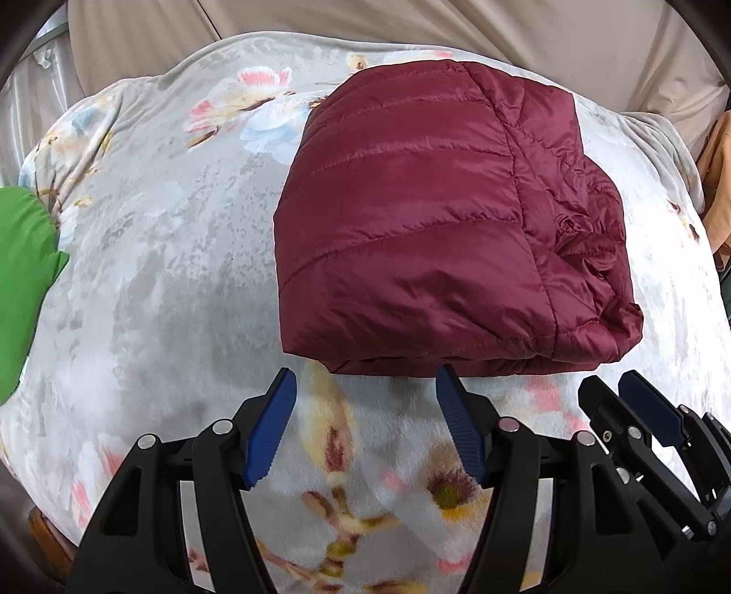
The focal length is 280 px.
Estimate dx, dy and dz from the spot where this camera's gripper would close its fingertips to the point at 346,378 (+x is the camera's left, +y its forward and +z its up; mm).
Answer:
(12, 54, -19)

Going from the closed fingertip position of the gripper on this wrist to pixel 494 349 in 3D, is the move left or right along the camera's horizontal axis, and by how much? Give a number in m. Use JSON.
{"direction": "right", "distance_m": 0.064}

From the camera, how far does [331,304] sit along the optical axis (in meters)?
0.13

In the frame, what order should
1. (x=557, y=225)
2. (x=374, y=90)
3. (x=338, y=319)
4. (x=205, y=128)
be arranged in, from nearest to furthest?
(x=338, y=319) < (x=557, y=225) < (x=374, y=90) < (x=205, y=128)

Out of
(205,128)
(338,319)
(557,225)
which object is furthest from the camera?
(205,128)

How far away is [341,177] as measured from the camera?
14.5 cm

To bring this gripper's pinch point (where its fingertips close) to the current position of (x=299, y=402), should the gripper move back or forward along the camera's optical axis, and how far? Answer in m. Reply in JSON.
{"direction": "forward", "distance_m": 0.047}

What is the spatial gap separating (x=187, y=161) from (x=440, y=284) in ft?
1.26

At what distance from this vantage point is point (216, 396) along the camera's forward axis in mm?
176

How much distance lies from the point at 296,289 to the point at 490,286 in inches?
3.67

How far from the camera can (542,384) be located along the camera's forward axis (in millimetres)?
180

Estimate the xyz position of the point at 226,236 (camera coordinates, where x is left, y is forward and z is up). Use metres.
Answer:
(0.131, 0.240, 0.060)

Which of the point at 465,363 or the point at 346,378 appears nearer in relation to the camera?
the point at 465,363

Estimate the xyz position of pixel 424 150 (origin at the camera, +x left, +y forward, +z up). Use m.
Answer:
(-0.034, 0.142, 0.085)

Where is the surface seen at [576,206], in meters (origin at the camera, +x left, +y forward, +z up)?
(-0.158, 0.157, 0.069)

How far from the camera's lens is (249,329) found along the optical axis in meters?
0.20

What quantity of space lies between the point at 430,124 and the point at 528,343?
0.14m

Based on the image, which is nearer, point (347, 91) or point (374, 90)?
point (374, 90)

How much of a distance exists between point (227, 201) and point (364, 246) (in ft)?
0.70

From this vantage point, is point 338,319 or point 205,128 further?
point 205,128

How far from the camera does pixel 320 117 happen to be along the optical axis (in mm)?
201

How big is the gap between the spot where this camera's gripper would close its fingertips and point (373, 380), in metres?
0.06

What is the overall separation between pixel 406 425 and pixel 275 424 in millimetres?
107

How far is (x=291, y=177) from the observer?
0.571 ft

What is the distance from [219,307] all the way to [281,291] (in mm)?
94

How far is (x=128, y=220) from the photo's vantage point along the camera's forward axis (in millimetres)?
263

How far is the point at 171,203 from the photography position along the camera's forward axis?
0.27 metres
